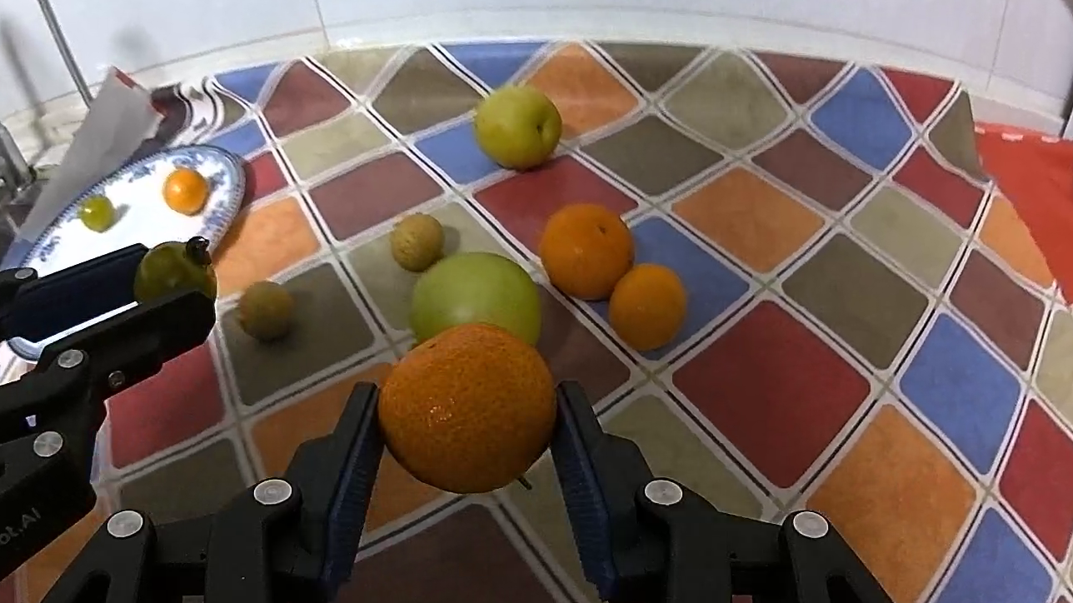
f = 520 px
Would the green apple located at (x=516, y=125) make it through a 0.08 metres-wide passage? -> Yes
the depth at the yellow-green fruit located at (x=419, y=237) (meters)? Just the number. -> 0.237
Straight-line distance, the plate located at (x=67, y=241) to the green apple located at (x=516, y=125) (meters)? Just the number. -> 0.353
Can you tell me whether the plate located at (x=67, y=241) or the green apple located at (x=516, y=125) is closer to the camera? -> green apple
